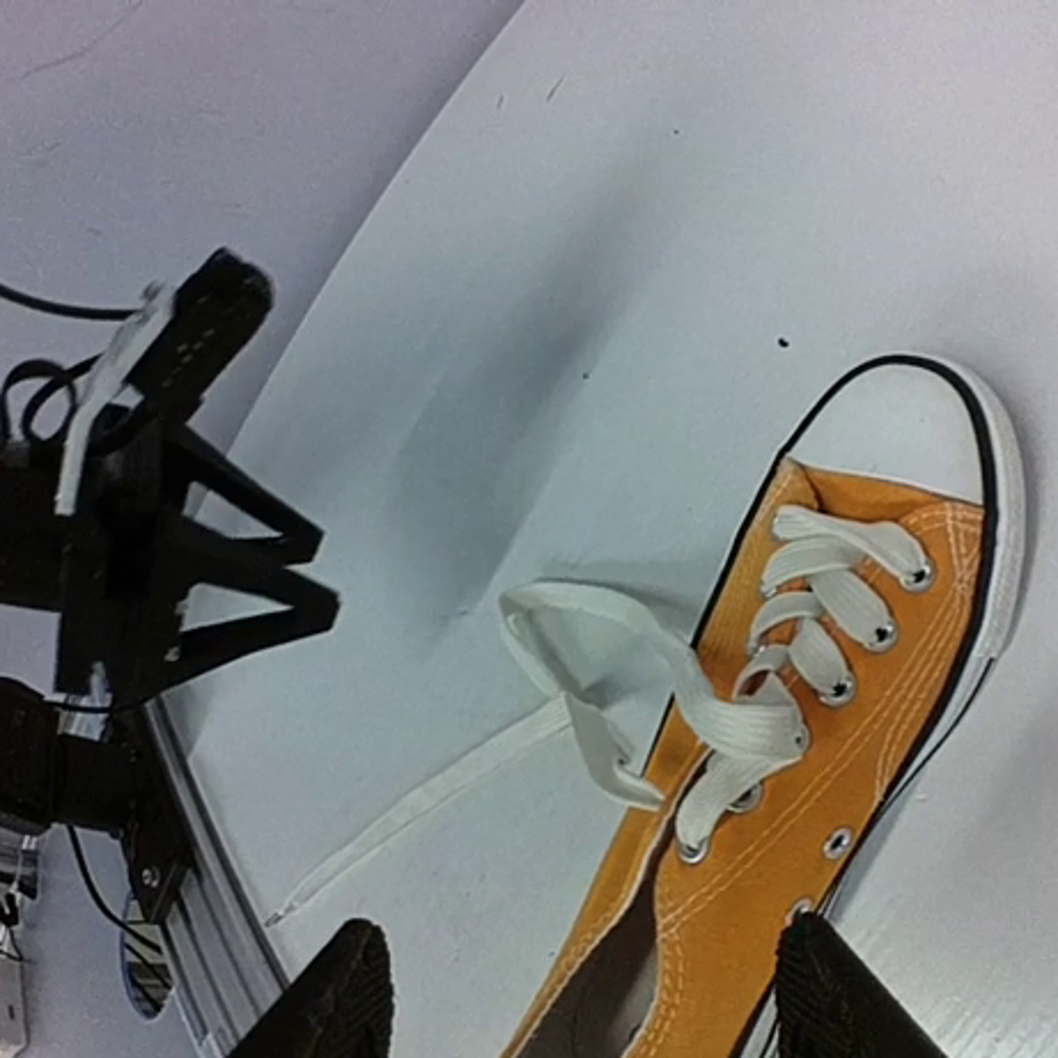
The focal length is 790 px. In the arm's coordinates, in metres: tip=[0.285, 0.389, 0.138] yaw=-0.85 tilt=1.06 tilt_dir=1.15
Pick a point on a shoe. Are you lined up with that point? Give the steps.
Shoe: pixel (854, 632)
Where the gripper would land if it went straight down: (894, 910)
Error right in the image ≈ 0.012 m (as if seen from straight overhead; perspective puts the point's pixel left of the landing spot)
Error up in the image ≈ 0.067 m
Image right, in the arm's axes = (cos(yaw), sin(yaw)) = (cos(-0.85), sin(-0.85)) = (0.660, -0.751)
Image up, in the arm's axes = (-sin(yaw), cos(yaw)) = (0.751, 0.660)
Move = error right × image right + error up × image up = 0.012 × (0.660, -0.751) + 0.067 × (0.751, 0.660) = (0.058, 0.035) m
Target = tip + move = (0.285, 0.389) + (0.058, 0.035) = (0.343, 0.424) m
Length of the move = √(0.058² + 0.035²) = 0.068 m
Lined up (within 0.02 m)? 0.068 ≥ 0.02, so no
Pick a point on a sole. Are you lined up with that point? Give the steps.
Sole: pixel (1006, 503)
Where the gripper would land if it went straight down: (894, 910)
Error right in the image ≈ 0.055 m
Error up in the image ≈ 0.096 m
Image right, in the arm's axes = (cos(yaw), sin(yaw)) = (cos(-0.85), sin(-0.85)) = (0.660, -0.751)
Image up, in the arm's axes = (-sin(yaw), cos(yaw)) = (0.751, 0.660)
Move = error right × image right + error up × image up = 0.055 × (0.660, -0.751) + 0.096 × (0.751, 0.660) = (0.108, 0.022) m
Target = tip + move = (0.285, 0.389) + (0.108, 0.022) = (0.393, 0.411) m
Length of the move = √(0.108² + 0.022²) = 0.110 m
Lined up (within 0.02 m)? 0.110 ≥ 0.02, so no
